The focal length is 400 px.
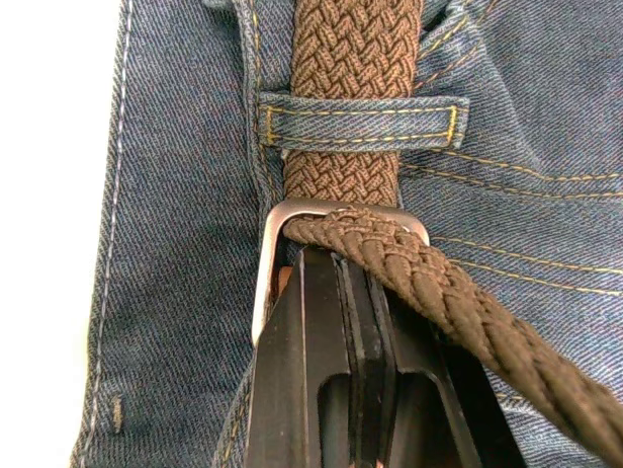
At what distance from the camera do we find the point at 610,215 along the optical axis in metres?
0.110

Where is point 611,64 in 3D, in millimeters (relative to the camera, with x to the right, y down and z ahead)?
(88, -50, 115)

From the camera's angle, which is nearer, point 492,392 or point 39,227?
point 492,392

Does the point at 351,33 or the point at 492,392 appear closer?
the point at 492,392

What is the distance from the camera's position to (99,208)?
10.4cm

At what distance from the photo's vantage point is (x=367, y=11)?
0.089m

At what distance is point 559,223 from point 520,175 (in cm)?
1.8

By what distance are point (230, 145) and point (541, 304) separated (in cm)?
9.3

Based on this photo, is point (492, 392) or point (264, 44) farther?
point (264, 44)

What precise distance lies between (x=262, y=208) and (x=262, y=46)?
0.039 meters

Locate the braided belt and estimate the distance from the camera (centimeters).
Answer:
(351,55), 9.1 centimeters

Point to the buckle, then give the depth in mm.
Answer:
[266, 265], 89 mm

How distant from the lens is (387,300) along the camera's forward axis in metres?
0.064

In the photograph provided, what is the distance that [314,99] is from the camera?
0.092 m

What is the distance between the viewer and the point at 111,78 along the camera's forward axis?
4.22 inches

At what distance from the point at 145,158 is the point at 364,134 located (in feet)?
0.185

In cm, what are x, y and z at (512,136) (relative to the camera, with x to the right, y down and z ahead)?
(5.4, -2.6, 10.5)

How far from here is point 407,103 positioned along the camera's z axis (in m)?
0.093

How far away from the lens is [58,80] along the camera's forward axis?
0.106 meters
